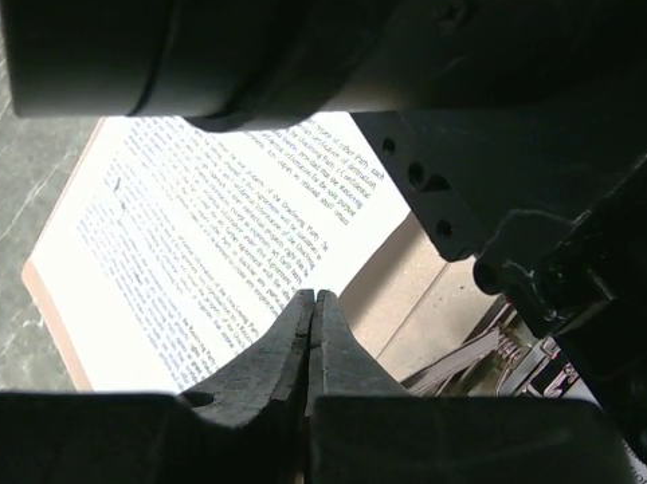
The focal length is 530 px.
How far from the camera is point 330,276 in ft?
0.665

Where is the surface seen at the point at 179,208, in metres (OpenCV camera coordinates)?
(-0.071, -0.017, 0.263)

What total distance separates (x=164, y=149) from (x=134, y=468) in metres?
0.265

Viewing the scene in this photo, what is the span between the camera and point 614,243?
0.073 metres

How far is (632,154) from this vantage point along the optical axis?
0.176ft

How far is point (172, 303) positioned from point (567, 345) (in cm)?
20.3

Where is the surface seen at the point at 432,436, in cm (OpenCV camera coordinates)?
(0.7, 1.2, 3.2)

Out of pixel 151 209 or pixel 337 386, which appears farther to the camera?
pixel 151 209

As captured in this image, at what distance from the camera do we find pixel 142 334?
0.862 feet

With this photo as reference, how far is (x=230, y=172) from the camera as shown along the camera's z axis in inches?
9.67

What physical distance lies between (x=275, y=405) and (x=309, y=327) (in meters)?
0.042

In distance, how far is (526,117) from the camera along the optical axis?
0.064 meters

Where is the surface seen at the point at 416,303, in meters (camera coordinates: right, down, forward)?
(0.032, 0.021, 0.180)

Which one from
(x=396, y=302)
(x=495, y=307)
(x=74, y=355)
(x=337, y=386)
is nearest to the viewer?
(x=337, y=386)

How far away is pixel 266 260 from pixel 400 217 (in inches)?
2.51

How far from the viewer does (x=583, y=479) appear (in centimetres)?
3.0

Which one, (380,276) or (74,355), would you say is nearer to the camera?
(380,276)

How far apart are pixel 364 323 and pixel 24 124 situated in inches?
12.90

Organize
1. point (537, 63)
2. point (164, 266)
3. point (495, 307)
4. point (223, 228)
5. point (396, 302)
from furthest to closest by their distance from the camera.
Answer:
1. point (164, 266)
2. point (223, 228)
3. point (396, 302)
4. point (495, 307)
5. point (537, 63)

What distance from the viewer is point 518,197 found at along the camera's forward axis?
0.220ft

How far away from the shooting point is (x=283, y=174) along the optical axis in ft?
0.741

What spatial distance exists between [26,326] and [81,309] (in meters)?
0.064
